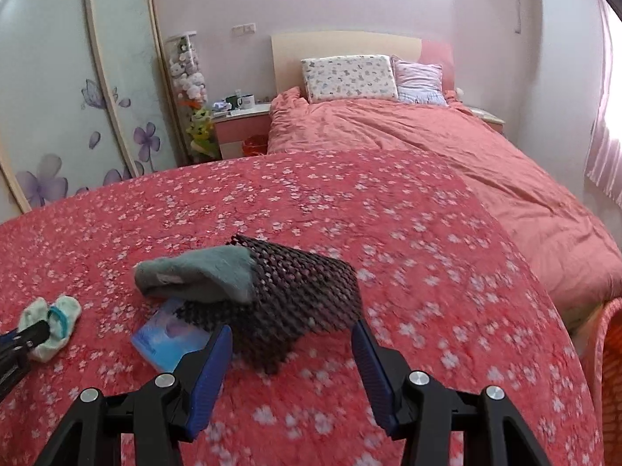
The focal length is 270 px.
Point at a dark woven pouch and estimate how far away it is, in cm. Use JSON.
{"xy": [304, 291], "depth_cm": 16.3}
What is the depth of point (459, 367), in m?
0.142
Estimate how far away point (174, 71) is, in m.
1.503
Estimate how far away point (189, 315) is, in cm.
15.7
